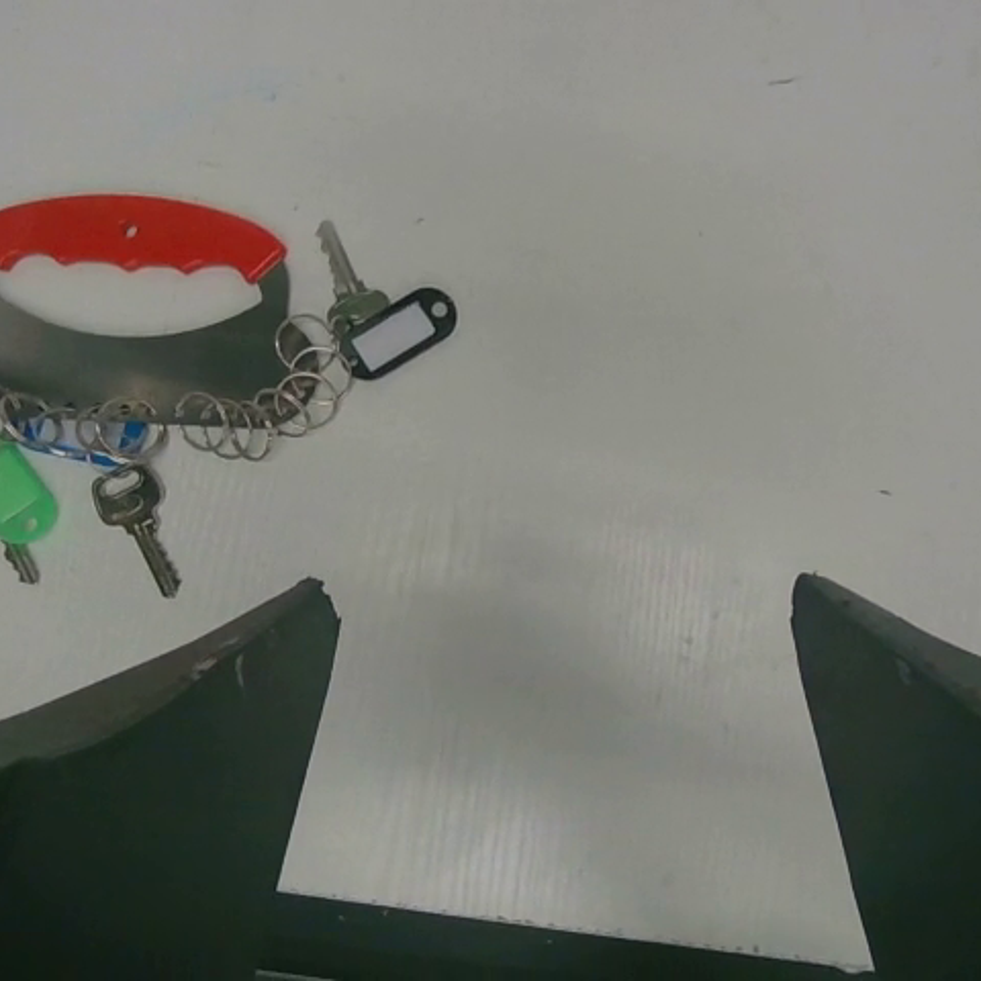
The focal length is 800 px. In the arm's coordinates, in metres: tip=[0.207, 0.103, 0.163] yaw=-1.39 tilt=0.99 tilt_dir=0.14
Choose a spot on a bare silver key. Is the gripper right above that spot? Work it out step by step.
Bare silver key: pixel (129, 491)
Going straight down, the gripper lands at: (547, 590)
Gap right in the picture ≈ -0.156 m
Gap up in the picture ≈ 0.037 m
Picture right, in the arm's axes = (cos(yaw), sin(yaw)) = (cos(-1.39), sin(-1.39)) = (0.180, -0.984)
Picture up, in the arm's axes = (-sin(yaw), cos(yaw)) = (0.984, 0.180)
Move = gap right * picture right + gap up * picture up = -0.156 * (0.180, -0.984) + 0.037 * (0.984, 0.180) = (0.008, 0.160) m
Goal = tip + move = (0.207, 0.103) + (0.008, 0.160) = (0.215, 0.263) m
Distance to move = sqrt(0.008^2 + 0.160^2) = 0.160 m
Lined up (within 0.02 m)? 0.160 >= 0.02, so no
